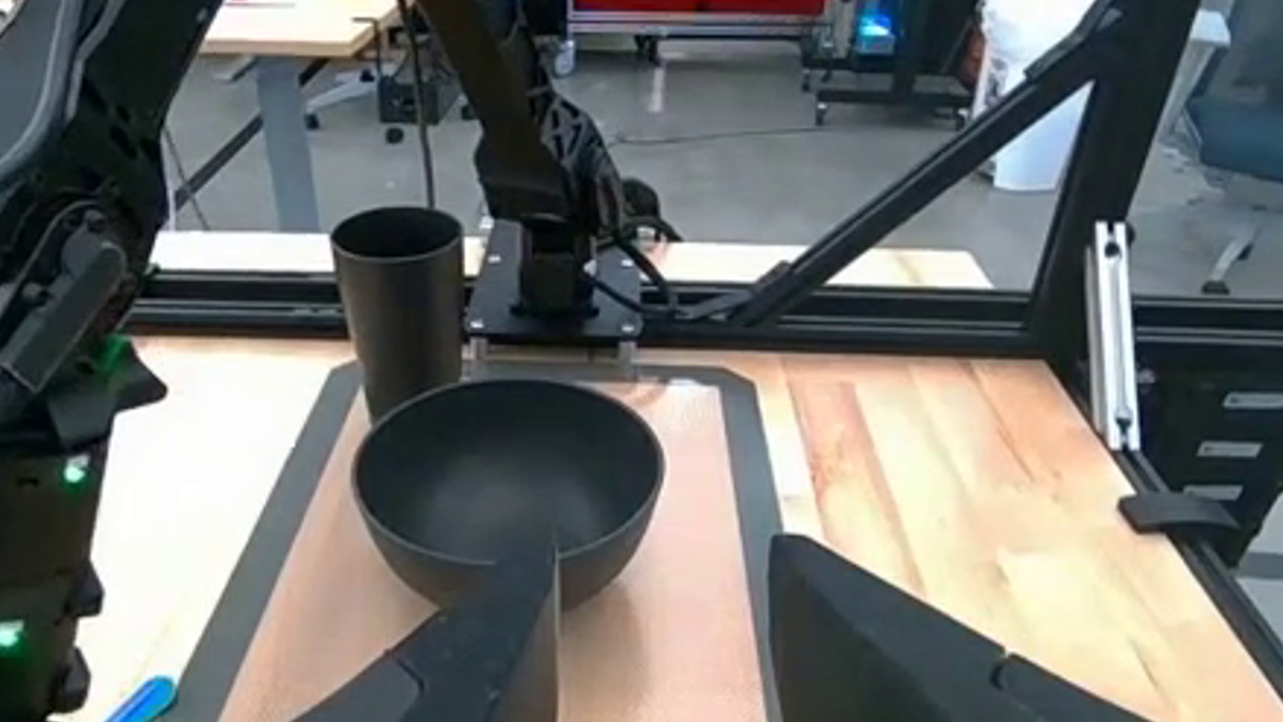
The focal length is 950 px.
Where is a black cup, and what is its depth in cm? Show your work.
Location: (396, 247)
Opposite edges: (346, 320), (463, 293)
Size in pixels = sqrt((463 - 346)**2 + (320 - 293)**2) = 120 px
Actual size ~ 6.9 cm
Depth = focal length * actual size / size in pixels = 950 * 6.9 / 120 = 54.6 cm
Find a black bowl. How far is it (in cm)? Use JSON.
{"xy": [501, 460], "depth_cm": 52.3}
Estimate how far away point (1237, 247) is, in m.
2.61
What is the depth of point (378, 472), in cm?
46.6
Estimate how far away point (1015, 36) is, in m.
3.14
